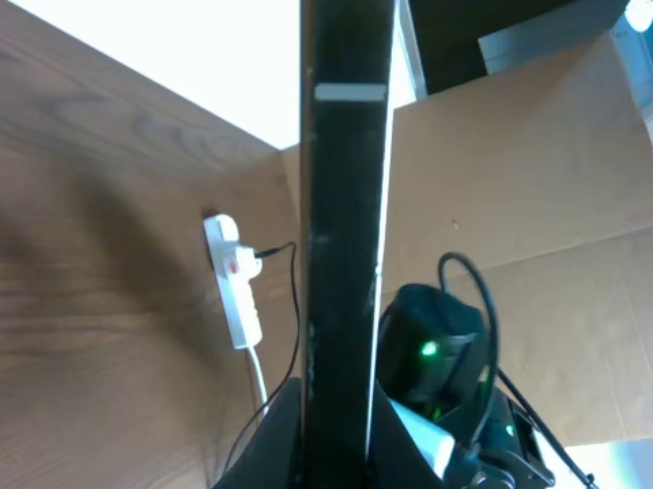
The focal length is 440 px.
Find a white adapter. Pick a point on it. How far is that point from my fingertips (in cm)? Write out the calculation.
Where the fingertips would meet: pixel (330, 401), depth ≈ 9.5 cm
White adapter: pixel (237, 264), depth ≈ 64.6 cm
Forward = object depth - fingertip depth = 64.6 - 9.5 = 55.1 cm
Right of the fingertips ≈ -14.1 cm
Down from the fingertips ≈ -0.6 cm
Total distance = √(forward² + right² + down²) = √(55.1² + (-14.1)² + (-0.6)²) = 56.9 cm
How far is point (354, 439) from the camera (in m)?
0.068
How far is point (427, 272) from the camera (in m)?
1.000
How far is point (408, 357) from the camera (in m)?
0.268
